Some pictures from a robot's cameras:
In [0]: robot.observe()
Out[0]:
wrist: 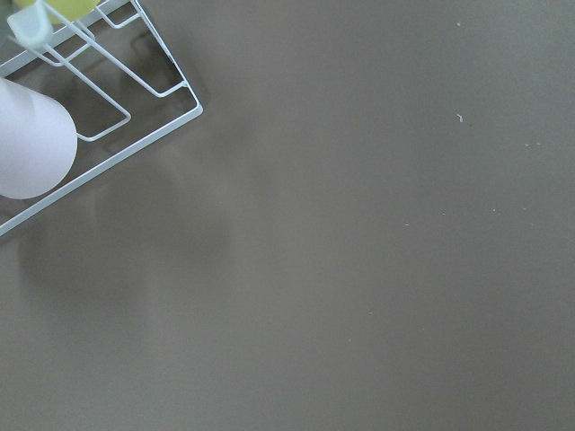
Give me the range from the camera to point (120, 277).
About 0.366 metres
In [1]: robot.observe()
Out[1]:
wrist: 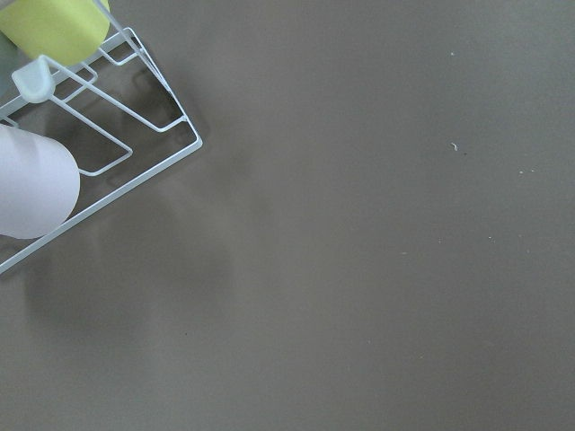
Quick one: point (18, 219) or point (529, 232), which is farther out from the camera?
Point (529, 232)
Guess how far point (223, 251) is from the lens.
About 0.374 metres
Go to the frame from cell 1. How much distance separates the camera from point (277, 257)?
About 0.371 metres
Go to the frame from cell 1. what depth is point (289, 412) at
About 0.355 metres
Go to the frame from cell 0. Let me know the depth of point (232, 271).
About 0.363 metres
